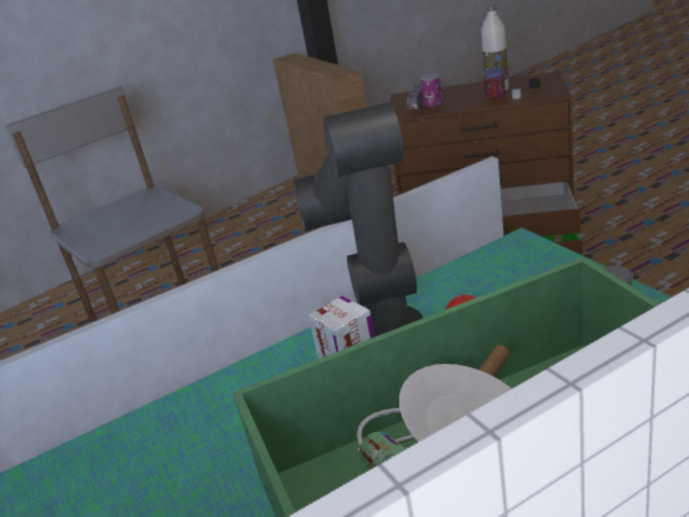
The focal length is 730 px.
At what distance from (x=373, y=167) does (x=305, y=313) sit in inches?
19.64

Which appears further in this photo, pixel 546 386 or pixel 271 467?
pixel 271 467

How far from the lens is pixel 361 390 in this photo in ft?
3.631

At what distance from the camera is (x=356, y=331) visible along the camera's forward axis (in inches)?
43.44

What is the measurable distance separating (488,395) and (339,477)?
0.837ft

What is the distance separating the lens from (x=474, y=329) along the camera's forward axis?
1142 mm

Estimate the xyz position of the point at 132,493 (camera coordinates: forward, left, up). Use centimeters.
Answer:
(113.2, 32.9, -36.6)

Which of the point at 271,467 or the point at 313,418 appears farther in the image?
the point at 313,418

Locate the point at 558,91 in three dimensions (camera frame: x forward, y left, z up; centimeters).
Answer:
(267.1, -78.5, 61.5)

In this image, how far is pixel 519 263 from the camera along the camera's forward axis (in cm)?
151.8

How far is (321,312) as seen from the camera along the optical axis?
1123 millimetres

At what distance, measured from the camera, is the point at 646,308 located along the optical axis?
3.461 ft

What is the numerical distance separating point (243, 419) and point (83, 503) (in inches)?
13.75

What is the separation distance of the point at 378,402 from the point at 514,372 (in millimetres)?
248

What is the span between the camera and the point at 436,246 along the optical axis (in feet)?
5.406

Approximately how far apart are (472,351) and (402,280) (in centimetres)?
18.3

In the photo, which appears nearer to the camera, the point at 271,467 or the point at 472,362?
the point at 271,467

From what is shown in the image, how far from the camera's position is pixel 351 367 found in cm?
108.2

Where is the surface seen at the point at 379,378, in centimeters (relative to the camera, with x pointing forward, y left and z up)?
(111.1, -5.3, -18.3)

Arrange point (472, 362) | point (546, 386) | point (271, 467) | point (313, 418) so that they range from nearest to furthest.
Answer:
point (546, 386) → point (271, 467) → point (313, 418) → point (472, 362)

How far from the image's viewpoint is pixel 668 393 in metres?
0.348

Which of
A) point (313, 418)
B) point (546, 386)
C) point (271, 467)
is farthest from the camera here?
point (313, 418)

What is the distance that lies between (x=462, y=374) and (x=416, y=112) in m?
1.843
